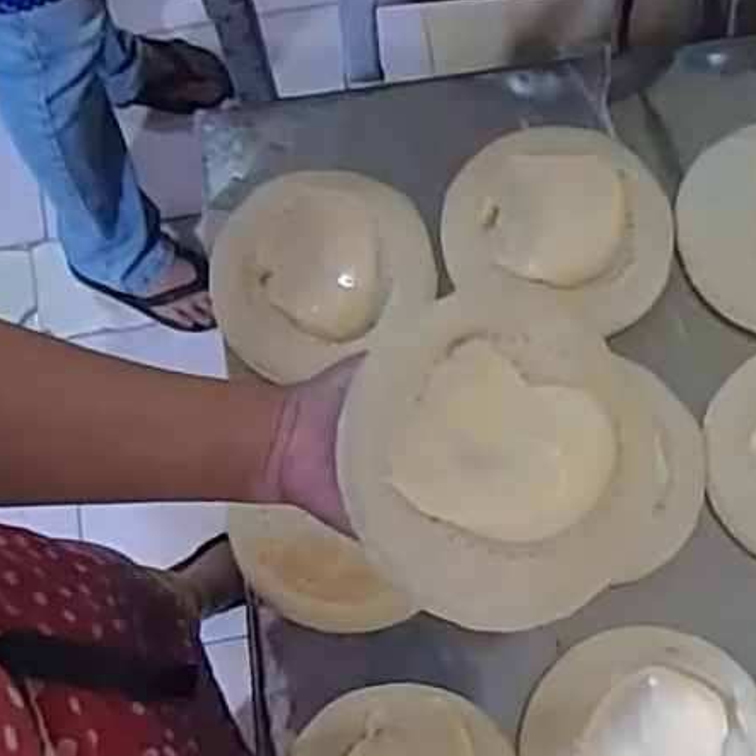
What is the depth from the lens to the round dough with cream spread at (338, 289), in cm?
65.6
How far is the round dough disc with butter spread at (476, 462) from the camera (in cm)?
43.3
